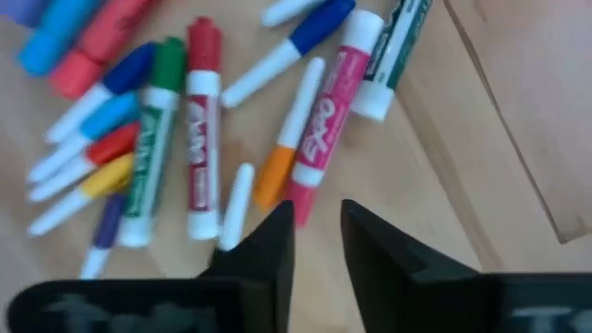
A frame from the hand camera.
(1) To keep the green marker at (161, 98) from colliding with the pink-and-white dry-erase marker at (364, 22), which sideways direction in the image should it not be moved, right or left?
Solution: right
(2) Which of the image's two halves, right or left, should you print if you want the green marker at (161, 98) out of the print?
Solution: right
